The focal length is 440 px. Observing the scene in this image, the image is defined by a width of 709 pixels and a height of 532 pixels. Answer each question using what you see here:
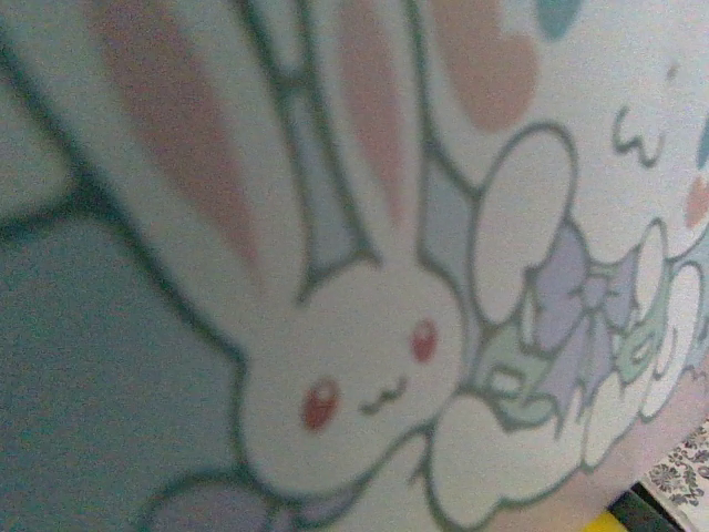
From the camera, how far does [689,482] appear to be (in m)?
0.50

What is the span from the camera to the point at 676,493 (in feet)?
1.65
